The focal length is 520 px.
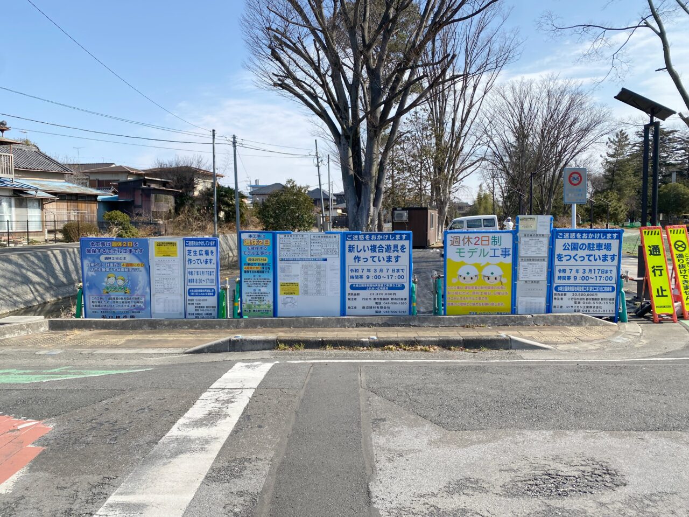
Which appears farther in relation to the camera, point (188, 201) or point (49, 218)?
point (188, 201)

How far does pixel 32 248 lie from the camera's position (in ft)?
88.4

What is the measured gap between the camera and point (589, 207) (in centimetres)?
5984

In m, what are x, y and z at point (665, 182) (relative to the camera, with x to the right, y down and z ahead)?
(41.48, -9.86, 67.19)

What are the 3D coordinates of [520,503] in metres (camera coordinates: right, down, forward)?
(1.24, 1.72, 3.65)

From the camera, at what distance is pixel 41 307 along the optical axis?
55.5 feet

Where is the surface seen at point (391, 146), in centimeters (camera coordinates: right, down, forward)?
(163, -393, 1820)

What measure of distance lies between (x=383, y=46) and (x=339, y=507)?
15933 mm

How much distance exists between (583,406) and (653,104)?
9.56 meters

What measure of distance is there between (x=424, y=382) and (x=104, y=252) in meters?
7.40

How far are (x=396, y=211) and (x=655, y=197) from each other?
64.6ft

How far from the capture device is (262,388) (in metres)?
6.28

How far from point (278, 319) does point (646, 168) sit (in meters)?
9.49

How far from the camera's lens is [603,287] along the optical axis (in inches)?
418

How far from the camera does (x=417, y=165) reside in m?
37.5

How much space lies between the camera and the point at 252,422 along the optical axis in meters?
5.17

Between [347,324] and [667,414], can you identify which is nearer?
[667,414]

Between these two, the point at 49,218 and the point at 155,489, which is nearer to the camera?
the point at 155,489

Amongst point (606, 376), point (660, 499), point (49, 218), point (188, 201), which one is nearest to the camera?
point (660, 499)

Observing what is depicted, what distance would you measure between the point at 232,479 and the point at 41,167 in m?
45.9

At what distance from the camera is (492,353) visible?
8375 mm

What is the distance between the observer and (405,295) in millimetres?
10516

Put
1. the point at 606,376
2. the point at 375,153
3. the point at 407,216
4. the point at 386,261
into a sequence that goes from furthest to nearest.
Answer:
1. the point at 407,216
2. the point at 375,153
3. the point at 386,261
4. the point at 606,376
